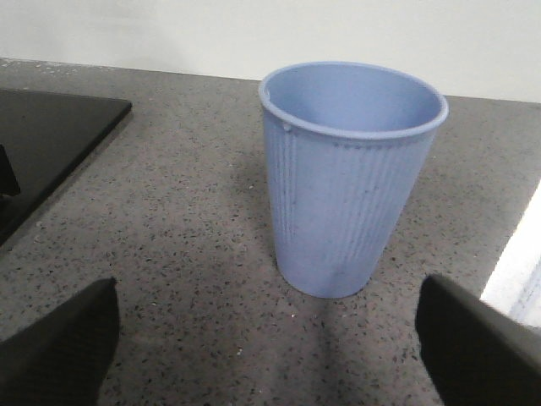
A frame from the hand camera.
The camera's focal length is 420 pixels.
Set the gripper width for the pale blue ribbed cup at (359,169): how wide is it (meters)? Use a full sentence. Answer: The width of the pale blue ribbed cup at (359,169) is 0.066 m.
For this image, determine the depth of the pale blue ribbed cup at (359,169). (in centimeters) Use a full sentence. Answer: From the viewpoint of this photo, the pale blue ribbed cup at (359,169) is 15.7 cm away.
